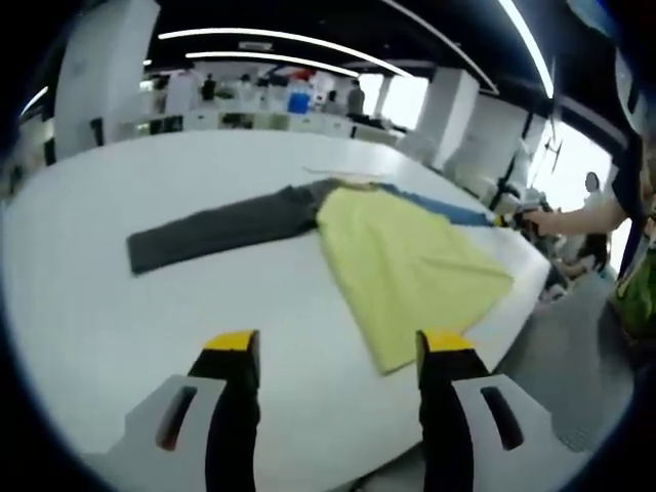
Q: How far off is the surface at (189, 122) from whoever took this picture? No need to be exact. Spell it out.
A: one hundred fifty-four centimetres
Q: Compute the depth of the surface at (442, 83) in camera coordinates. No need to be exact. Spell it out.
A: three hundred twenty-three centimetres
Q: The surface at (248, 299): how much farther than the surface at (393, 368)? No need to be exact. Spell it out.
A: three centimetres
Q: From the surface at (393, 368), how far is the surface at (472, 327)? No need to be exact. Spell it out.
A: fourteen centimetres
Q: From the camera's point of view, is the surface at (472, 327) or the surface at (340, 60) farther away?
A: the surface at (340, 60)
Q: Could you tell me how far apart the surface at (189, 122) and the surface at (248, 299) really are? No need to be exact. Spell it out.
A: two hundred twenty-seven centimetres
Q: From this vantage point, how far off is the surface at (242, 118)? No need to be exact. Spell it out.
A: three hundred seventy-eight centimetres
